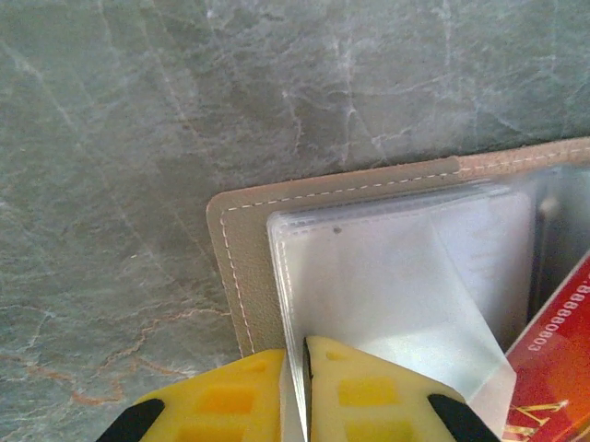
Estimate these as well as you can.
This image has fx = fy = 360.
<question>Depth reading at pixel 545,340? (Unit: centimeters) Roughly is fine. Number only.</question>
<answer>8</answer>
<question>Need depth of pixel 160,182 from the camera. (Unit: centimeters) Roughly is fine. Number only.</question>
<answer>8</answer>
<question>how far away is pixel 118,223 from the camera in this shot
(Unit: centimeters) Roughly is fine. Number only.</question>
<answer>8</answer>
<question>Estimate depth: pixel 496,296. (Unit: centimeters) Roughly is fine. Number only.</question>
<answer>10</answer>
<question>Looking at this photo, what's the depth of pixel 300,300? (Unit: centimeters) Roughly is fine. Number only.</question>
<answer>9</answer>
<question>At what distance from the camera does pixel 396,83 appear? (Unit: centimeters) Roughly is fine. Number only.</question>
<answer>8</answer>
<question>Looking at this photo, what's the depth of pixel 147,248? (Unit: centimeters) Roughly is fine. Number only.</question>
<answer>9</answer>
